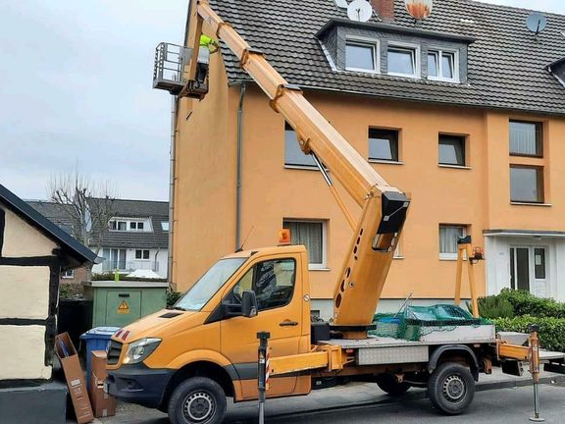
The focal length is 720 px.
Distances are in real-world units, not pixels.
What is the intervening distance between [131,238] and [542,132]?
41483mm

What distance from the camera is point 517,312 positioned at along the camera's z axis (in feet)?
56.4

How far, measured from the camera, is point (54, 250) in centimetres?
980

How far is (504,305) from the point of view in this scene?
16.5m

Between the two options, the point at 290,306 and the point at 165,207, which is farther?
the point at 165,207

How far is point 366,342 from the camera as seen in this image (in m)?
10.1

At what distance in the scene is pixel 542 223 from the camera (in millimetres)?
19279

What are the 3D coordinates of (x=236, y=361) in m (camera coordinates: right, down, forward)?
(-0.59, 1.94, 9.42)

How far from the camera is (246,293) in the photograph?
9164mm

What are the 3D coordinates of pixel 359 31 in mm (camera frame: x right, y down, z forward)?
(2013, -4702, 18723)

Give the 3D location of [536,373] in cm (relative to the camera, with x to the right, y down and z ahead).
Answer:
(363, 231, 1011)

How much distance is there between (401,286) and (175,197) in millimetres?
9564

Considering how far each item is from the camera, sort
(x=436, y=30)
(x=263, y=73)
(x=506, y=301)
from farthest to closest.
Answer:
(x=436, y=30), (x=506, y=301), (x=263, y=73)

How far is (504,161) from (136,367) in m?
13.2

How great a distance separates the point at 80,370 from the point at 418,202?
10339mm

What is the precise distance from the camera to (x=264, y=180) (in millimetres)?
17327

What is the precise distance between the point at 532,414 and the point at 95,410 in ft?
20.8

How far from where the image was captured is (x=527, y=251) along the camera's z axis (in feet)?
64.1

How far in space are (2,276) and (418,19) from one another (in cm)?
1500

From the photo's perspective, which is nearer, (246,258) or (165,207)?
(246,258)

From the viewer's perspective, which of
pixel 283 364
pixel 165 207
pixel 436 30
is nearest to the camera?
pixel 283 364

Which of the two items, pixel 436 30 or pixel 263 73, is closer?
pixel 263 73

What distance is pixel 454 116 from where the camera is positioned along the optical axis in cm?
1898
